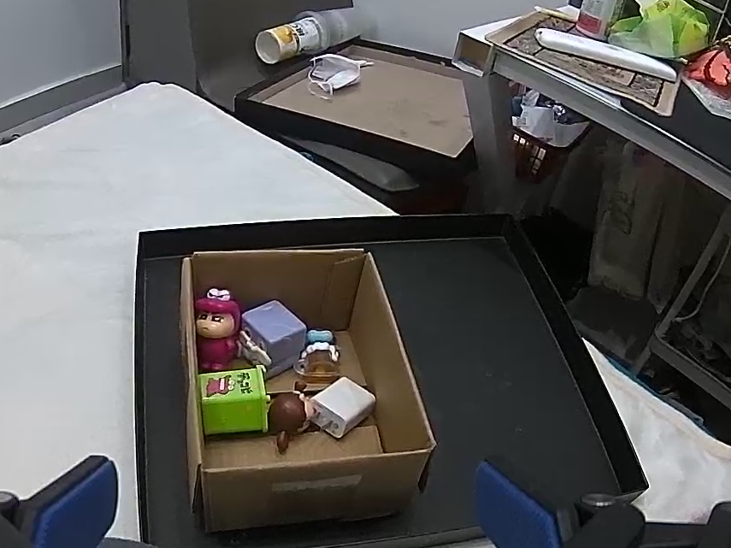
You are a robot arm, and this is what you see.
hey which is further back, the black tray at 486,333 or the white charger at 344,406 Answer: The black tray
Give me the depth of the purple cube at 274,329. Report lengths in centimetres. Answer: 51.8 centimetres
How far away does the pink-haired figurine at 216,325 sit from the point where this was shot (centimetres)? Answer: 51.0 centimetres
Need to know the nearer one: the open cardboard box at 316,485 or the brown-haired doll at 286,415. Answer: The open cardboard box
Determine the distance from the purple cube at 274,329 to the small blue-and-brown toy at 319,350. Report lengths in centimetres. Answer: 4.6 centimetres
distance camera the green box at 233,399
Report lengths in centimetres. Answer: 46.5 centimetres
